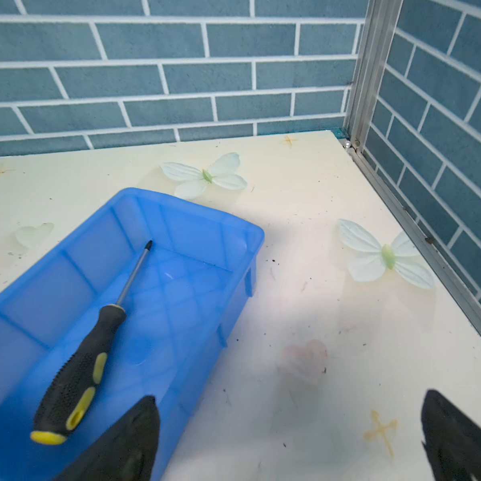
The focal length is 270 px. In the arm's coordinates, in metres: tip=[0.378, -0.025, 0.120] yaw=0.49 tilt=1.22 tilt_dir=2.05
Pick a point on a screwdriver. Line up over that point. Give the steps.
Screwdriver: pixel (69, 395)
Spot straight below the gripper: (275, 456)
Error right in the image ~ -0.130 m
Error up in the image ~ 0.023 m
Image right, in the arm's axes = (cos(yaw), sin(yaw)) = (cos(0.49), sin(0.49)) = (0.882, 0.471)
Image up, in the arm's axes = (-sin(yaw), cos(yaw)) = (-0.471, 0.882)
Move = error right * image right + error up * image up = -0.130 * (0.882, 0.471) + 0.023 * (-0.471, 0.882) = (-0.125, -0.041) m
Target = tip + move = (0.378, -0.025) + (-0.125, -0.041) = (0.253, -0.066) m
Distance to move = sqrt((-0.125)**2 + (-0.041)**2) = 0.132 m
Lined up already (within 0.02 m)? 0.132 >= 0.02, so no
